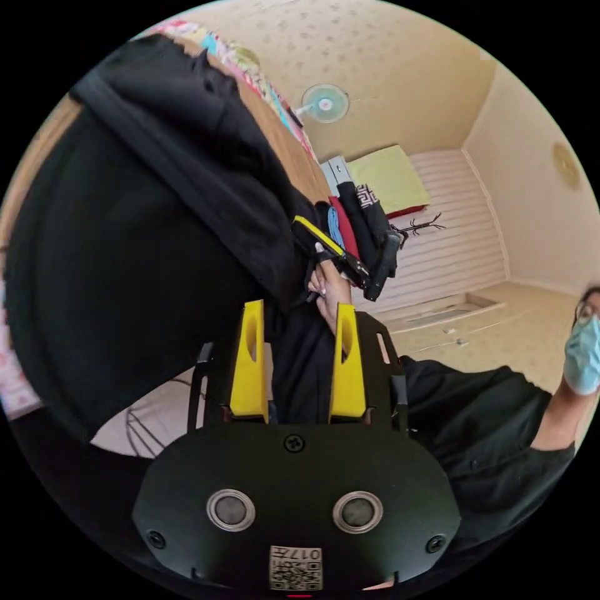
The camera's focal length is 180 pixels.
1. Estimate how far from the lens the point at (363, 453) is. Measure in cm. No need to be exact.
4 cm
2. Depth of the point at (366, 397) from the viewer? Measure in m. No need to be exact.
0.06 m
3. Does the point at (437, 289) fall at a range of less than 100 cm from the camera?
no
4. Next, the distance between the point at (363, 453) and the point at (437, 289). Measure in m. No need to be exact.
3.07 m
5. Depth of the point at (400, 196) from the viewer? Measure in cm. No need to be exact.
194 cm
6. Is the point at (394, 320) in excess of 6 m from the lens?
no
